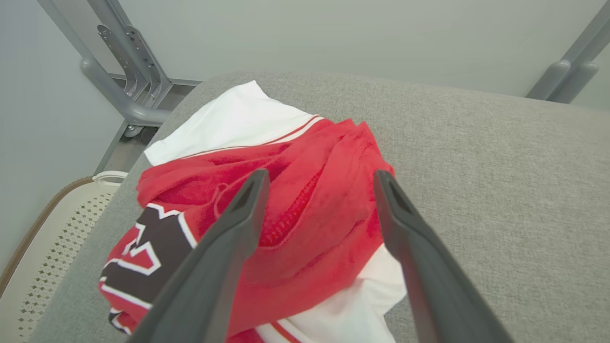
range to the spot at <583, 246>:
17.2cm
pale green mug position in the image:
Not in frame
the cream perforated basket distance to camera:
42.0cm
